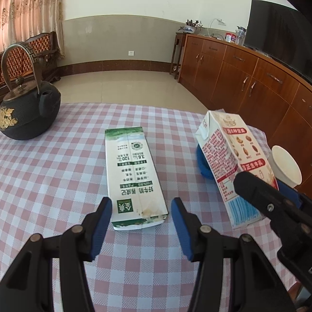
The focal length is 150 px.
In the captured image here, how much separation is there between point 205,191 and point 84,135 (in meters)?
0.215

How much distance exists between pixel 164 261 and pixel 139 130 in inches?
6.45

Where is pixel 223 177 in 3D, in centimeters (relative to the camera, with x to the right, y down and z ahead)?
(6.0, 1.9, 12.1)

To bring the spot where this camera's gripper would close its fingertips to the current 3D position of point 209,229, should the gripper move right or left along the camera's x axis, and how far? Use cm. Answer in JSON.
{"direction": "right", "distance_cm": 4.8}

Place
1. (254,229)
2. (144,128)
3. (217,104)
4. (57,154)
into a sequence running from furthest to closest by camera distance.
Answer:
(217,104) > (144,128) > (57,154) > (254,229)

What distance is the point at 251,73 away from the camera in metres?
0.801

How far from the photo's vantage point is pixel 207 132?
13.5 centimetres

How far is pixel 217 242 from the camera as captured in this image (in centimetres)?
6.4

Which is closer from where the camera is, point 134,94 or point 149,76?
point 134,94

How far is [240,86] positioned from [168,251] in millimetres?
1243

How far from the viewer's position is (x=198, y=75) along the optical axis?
1.427 meters

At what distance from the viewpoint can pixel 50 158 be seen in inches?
7.34

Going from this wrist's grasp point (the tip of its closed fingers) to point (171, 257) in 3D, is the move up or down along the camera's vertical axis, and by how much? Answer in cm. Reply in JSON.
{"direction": "down", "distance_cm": 6.4}

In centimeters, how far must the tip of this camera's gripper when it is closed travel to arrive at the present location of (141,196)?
0.6

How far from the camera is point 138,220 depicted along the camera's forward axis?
120 mm

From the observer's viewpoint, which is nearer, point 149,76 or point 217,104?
point 217,104

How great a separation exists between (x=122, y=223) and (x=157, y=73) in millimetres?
2496

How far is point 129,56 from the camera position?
1.892 metres

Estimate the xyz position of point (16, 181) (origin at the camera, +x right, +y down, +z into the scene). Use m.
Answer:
(-0.209, 0.036, 0.143)

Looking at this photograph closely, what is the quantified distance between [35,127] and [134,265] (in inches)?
10.03

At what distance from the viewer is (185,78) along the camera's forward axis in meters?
1.724

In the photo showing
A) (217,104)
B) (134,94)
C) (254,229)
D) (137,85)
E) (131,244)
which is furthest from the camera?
(137,85)

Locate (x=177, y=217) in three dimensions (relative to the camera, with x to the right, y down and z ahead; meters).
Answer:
(0.016, 0.044, 0.098)

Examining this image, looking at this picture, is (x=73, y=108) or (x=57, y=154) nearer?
(x=57, y=154)

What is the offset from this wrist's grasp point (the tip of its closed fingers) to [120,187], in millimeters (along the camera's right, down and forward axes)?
(-20, -11, 8)

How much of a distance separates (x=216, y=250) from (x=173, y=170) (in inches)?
5.96

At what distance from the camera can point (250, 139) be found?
0.413 feet
